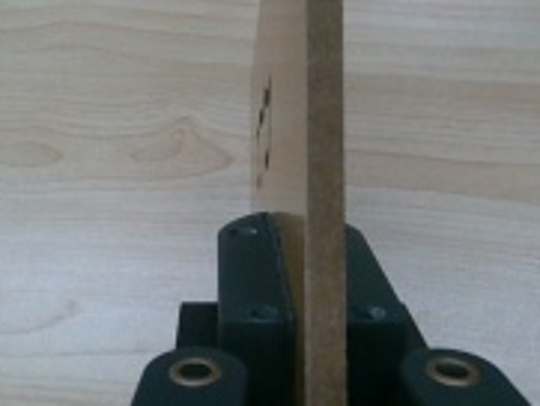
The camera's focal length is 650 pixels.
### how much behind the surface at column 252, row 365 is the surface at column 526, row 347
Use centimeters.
About 12.5 cm.

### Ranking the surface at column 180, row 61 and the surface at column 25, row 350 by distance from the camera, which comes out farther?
The surface at column 180, row 61.

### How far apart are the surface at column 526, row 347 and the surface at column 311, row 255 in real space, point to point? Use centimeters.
About 15.7 cm.

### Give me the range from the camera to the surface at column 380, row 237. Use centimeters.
About 22.4 cm.

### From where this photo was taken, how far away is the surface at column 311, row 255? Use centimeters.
About 7.2 cm.

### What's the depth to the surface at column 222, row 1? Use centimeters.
About 27.1 cm.

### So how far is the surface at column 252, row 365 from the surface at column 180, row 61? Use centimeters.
About 20.0 cm.

